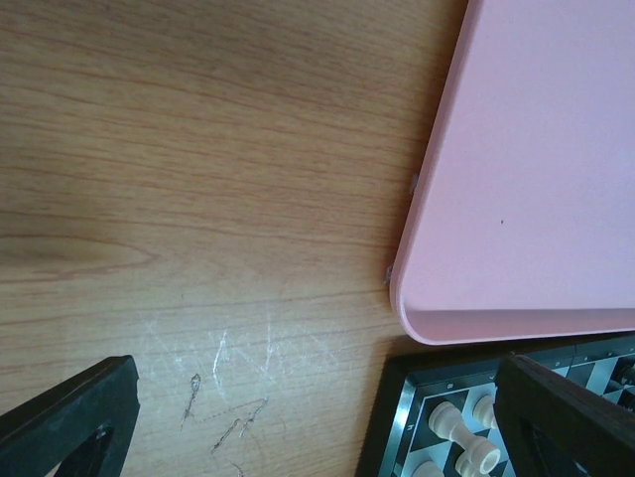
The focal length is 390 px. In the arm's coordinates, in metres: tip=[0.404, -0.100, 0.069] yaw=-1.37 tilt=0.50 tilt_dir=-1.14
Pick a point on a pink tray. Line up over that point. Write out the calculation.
Pink tray: at (517, 248)
Spot straight below the gripper: (245, 292)
Error right in the picture: about 0.147 m
Error up in the picture: about -0.008 m (measured in the arm's xy plane; from this camera angle, the point appears above the landing spot)
Picture right, in the arm's axes = (cos(yaw), sin(yaw)) = (cos(-1.37), sin(-1.37)) = (0.199, -0.980)
Picture up, in the arm's axes = (-sin(yaw), cos(yaw)) = (0.980, 0.199)
Move = error right * picture right + error up * picture up = 0.147 * (0.199, -0.980) + (-0.008) * (0.980, 0.199) = (0.021, -0.146) m
New position = tip + move = (0.404, -0.100) + (0.021, -0.146) = (0.425, -0.246) m
Distance to move = sqrt(0.021^2 + (-0.146)^2) = 0.148 m
Lined up before the move (within 0.02 m)? 0.148 >= 0.02, so no
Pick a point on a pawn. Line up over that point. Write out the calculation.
Pawn: at (446, 422)
Spot straight below the gripper: (245, 292)
Error right in the picture: about 0.088 m
Error up in the picture: about -0.080 m
Picture right, in the arm's axes = (cos(yaw), sin(yaw)) = (cos(-1.37), sin(-1.37)) = (0.199, -0.980)
Picture up, in the arm's axes = (-sin(yaw), cos(yaw)) = (0.980, 0.199)
Move = error right * picture right + error up * picture up = 0.088 * (0.199, -0.980) + (-0.080) * (0.980, 0.199) = (-0.061, -0.102) m
New position = tip + move = (0.404, -0.100) + (-0.061, -0.102) = (0.343, -0.202) m
Distance to move = sqrt((-0.061)^2 + (-0.102)^2) = 0.119 m
Lined up before the move (within 0.02 m)? 0.119 >= 0.02, so no
